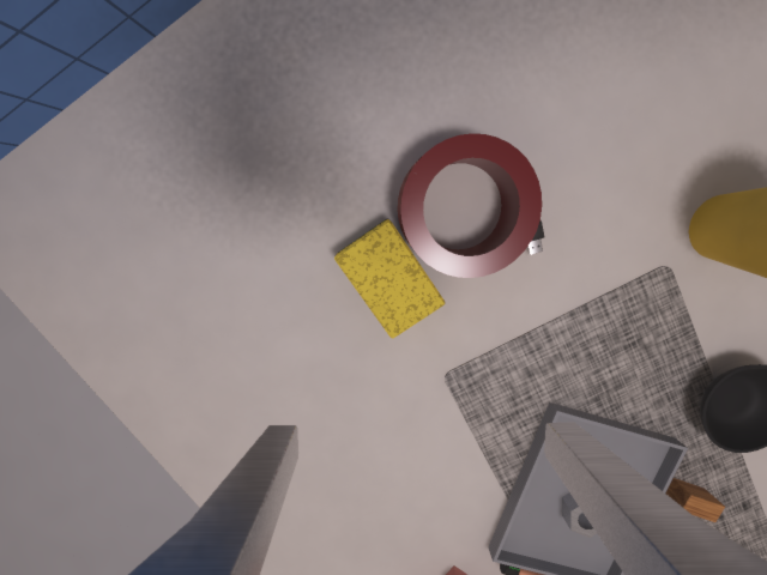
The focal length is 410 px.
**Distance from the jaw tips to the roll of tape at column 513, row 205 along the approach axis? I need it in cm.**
24.8

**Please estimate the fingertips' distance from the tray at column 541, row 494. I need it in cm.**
39.9

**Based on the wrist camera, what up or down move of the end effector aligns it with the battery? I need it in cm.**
down 31.4

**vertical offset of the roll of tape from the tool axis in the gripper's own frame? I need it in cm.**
up 6.3

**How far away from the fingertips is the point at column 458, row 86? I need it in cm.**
32.6

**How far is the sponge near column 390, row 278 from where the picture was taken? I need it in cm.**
35.4

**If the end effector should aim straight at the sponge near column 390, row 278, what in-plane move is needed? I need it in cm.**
left 0.2 / up 0.2

